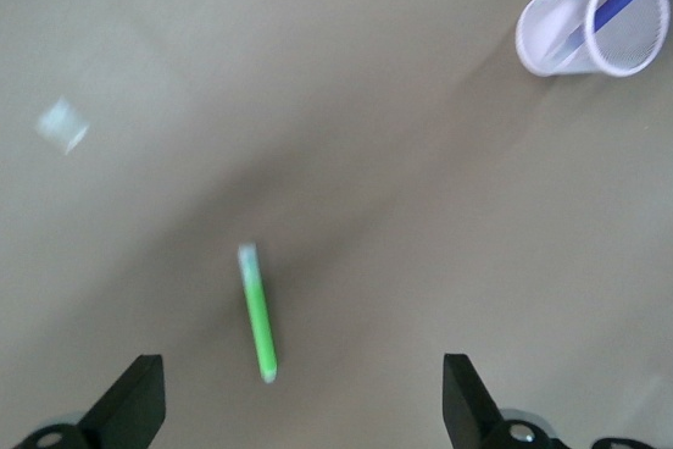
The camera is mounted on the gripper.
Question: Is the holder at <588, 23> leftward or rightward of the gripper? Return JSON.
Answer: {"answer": "right"}

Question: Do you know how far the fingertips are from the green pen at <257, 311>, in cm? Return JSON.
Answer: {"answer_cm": 28.3}

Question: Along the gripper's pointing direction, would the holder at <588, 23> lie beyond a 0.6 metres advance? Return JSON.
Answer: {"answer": false}

